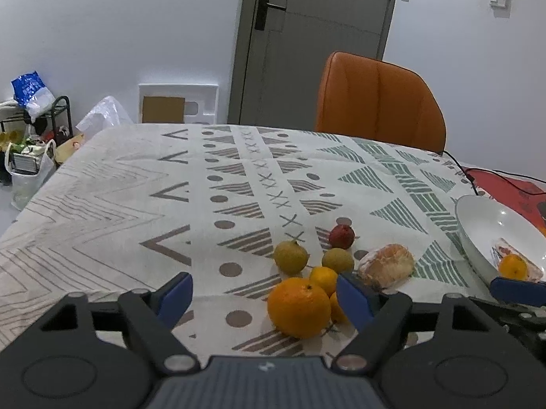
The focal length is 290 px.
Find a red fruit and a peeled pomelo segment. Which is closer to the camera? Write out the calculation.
Red fruit: pixel (341, 236), depth: about 26.6 cm
Peeled pomelo segment: pixel (386, 264), depth: about 24.1 cm
Comparison: 24.1 < 26.6
Closer to the camera: peeled pomelo segment
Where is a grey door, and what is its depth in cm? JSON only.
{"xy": [320, 23], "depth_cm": 141.3}
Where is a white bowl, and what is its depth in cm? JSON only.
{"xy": [478, 216], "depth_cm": 32.8}
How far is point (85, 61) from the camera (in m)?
1.30
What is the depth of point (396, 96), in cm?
78.5
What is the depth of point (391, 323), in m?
0.08
